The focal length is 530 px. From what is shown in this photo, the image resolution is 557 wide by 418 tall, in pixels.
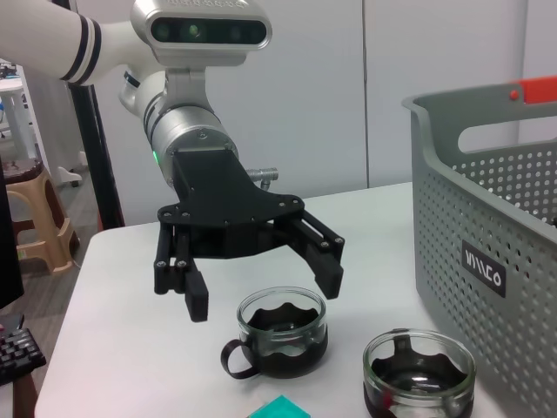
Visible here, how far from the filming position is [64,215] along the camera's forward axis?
2.360m

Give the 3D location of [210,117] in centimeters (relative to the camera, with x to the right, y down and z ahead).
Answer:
(-5.7, -7.3, 40.8)

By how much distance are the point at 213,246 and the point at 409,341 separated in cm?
17.0

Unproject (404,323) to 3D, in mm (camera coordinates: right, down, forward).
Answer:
(109, 100, 476)

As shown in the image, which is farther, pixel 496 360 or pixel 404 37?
pixel 404 37

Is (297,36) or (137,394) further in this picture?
(297,36)

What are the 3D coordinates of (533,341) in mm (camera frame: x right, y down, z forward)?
(147, 76, 313)

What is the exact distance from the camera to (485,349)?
36.8cm

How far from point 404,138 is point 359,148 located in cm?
7.1

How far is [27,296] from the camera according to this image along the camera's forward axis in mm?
2032

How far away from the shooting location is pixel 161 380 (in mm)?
438

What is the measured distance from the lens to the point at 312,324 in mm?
409

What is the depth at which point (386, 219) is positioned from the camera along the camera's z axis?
697mm

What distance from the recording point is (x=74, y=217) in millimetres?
2754

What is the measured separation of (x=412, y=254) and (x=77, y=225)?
2.354 meters

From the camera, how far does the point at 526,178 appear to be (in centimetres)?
53.1

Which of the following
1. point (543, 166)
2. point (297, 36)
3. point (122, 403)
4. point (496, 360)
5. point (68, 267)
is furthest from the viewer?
point (68, 267)

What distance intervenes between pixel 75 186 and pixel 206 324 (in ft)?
9.885

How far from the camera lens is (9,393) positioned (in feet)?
2.477

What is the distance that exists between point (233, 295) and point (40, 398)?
0.199 m

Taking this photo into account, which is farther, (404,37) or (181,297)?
(404,37)

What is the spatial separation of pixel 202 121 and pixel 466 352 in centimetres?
25.2

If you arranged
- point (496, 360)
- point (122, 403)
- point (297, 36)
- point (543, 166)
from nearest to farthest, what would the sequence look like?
point (496, 360) < point (122, 403) < point (543, 166) < point (297, 36)
